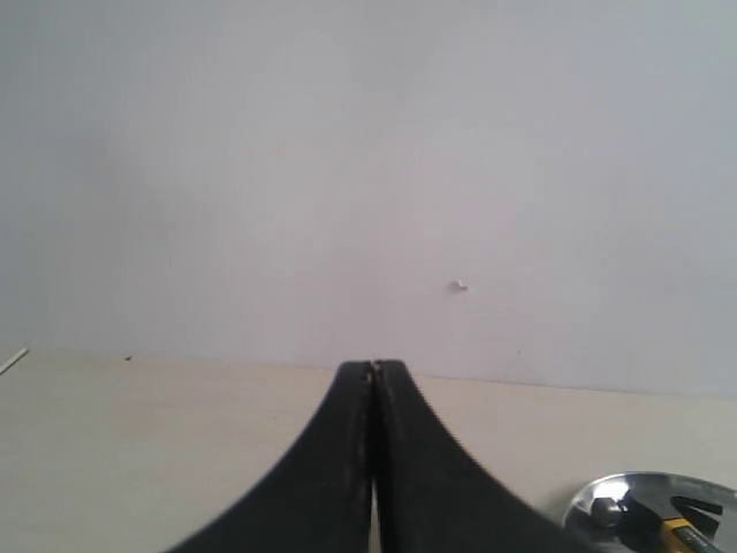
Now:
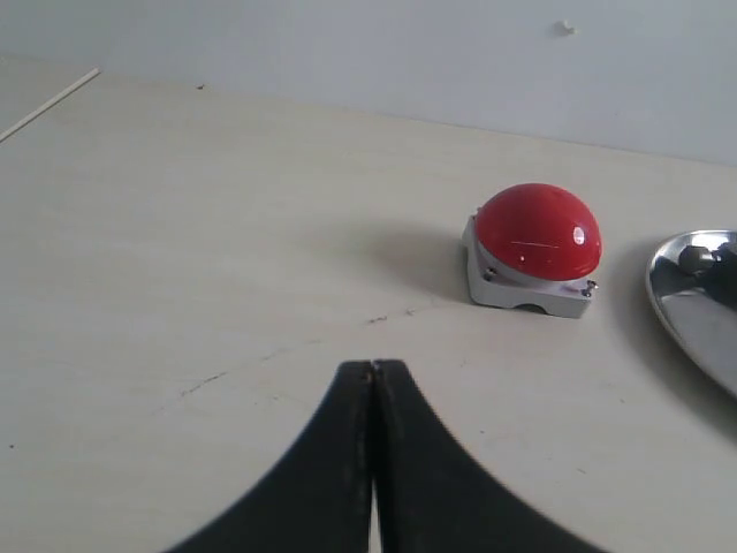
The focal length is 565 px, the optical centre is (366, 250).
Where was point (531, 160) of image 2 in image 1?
[448, 405]
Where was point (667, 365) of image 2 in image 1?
out of view
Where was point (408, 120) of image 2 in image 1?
[331, 371]
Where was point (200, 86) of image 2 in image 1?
[129, 357]
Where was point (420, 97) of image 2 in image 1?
[341, 349]
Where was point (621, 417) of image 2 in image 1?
out of view
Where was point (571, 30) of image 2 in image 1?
[465, 288]
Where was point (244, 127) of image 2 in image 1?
[171, 398]
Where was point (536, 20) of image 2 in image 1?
[433, 282]
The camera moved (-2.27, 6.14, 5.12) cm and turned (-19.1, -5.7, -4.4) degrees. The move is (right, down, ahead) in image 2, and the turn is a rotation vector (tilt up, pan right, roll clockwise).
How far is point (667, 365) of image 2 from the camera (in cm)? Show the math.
In image 1: out of view, so can't triangulate
Depth by eye ≈ 37.3 cm
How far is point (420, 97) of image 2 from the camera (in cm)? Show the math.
In image 1: (341, 349)
Lens distortion: small
Without the rotation = (341, 349) rotated by (19.1, 5.7, 4.4) degrees = (398, 159)
Disparity in y = 159 − 97 = 62 px
Pixels from centre = 159 − 250 = -91 px
Depth = (focal length × move down − pixels from centre × move ahead) ÷ disparity = (565 × 6.14 − (-91) × 5.12) ÷ 62 = (3469.1 − (-465.92)) ÷ 62 = 3935.02 ÷ 62 = 63.5 cm
